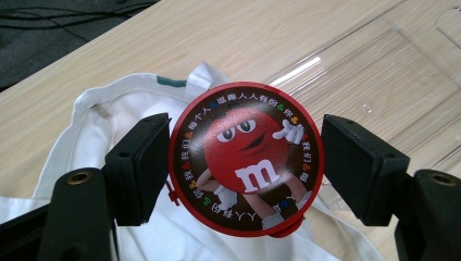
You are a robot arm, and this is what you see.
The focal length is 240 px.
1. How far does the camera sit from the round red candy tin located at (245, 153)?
About 0.089 m.
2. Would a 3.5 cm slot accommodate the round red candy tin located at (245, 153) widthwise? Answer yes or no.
No.
